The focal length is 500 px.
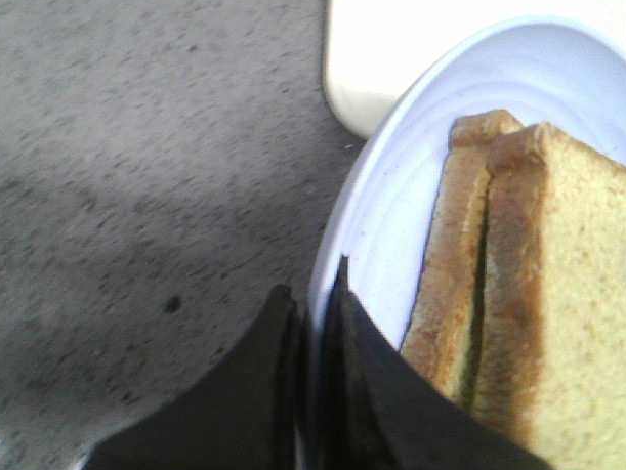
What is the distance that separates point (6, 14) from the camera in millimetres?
215

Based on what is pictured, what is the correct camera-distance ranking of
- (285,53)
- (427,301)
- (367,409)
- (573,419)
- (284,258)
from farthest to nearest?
(285,53)
(284,258)
(427,301)
(573,419)
(367,409)

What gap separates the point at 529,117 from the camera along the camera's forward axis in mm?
198

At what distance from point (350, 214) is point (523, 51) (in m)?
0.108

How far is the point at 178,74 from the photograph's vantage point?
0.244m

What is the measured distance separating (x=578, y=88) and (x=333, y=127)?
12.4 cm

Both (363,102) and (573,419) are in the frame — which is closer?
(573,419)

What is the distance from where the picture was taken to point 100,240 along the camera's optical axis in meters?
0.214

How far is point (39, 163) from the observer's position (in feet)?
0.689

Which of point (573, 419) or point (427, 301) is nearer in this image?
point (573, 419)

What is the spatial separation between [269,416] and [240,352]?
2.3cm

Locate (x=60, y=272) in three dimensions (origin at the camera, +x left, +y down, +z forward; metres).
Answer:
(0.101, 0.015, 0.206)

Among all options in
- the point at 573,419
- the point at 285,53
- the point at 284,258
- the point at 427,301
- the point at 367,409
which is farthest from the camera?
the point at 285,53

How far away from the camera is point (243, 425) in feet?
0.206

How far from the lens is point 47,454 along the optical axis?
193 mm

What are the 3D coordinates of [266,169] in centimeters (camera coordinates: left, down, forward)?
(2.3, -3.3, 25.3)

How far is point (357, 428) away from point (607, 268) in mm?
136

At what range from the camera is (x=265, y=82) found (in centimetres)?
26.4

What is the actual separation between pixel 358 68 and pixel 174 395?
201 mm

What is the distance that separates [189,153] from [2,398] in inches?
4.84

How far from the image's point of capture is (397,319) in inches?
6.75

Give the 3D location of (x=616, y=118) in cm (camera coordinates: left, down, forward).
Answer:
(-12.5, -4.8, 20.5)

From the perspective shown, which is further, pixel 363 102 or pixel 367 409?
pixel 363 102
